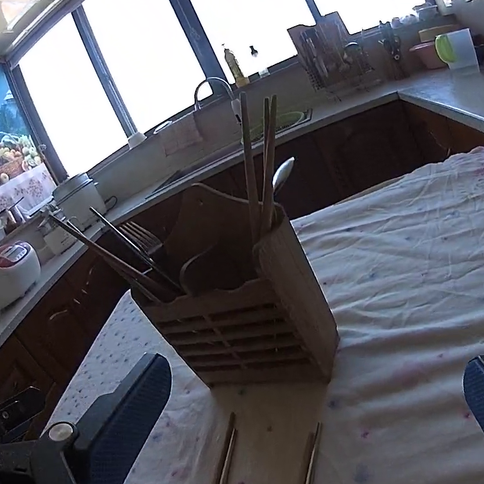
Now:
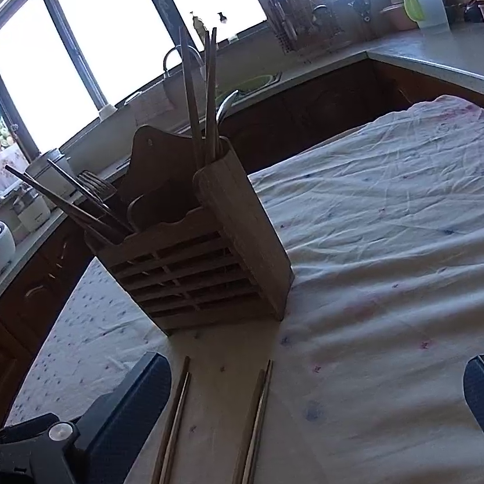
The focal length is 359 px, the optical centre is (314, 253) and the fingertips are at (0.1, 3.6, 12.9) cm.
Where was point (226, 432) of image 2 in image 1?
out of view
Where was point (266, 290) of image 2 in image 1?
[316, 356]
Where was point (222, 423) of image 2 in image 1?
[271, 481]
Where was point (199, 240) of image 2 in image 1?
[254, 308]
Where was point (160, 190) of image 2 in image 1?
[211, 252]
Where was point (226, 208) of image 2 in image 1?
[282, 279]
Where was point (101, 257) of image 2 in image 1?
[147, 311]
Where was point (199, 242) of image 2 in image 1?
[254, 310]
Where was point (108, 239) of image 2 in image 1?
[156, 296]
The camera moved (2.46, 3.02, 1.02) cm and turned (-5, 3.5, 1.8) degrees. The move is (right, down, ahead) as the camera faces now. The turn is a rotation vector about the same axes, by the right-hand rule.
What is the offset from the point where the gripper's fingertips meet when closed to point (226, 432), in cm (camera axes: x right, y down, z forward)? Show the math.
Same point in image 1: out of view, so can't triangulate
Estimated depth ≈ 22.3 cm
Right of the camera ≈ -6.2 cm
Down from the camera ≈ 12.5 cm
Offset = (right, down, depth) − fingertips = (-6.2, 12.5, 22.3) − (0.1, 3.6, 12.9) = (-6.3, 8.9, 9.4) cm
Between the fingers? no
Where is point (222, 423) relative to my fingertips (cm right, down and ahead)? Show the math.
Same point in image 1: (271, 481)
Lens distortion: too large to triangulate
Estimated depth ≈ 23.1 cm
Right of the camera ≈ -6.7 cm
Down from the camera ≈ 12.2 cm
Offset = (right, down, depth) − fingertips = (-6.7, 12.2, 23.1) − (0.1, 3.6, 12.9) = (-6.8, 8.6, 10.2) cm
Between the fingers? no
